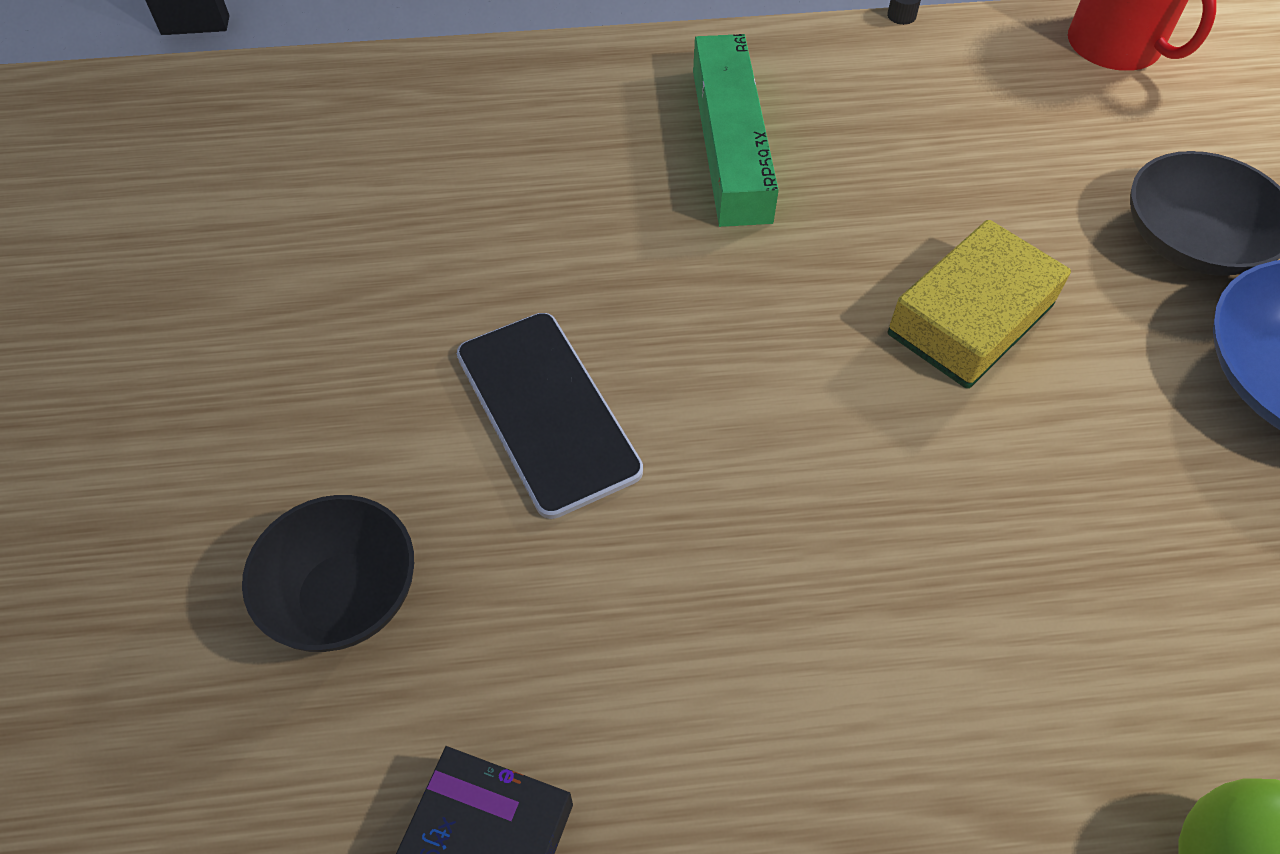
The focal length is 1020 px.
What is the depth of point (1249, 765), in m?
0.566
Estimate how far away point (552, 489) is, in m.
0.653
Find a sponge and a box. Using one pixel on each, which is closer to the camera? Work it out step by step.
Sponge: at (977, 302), depth: about 69.9 cm
Box: at (734, 132), depth: about 79.6 cm
Comparison: 69.9 < 79.6
Closer to the camera: sponge
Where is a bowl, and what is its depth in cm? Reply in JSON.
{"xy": [1207, 212], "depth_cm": 79.4}
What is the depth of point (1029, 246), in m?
0.727
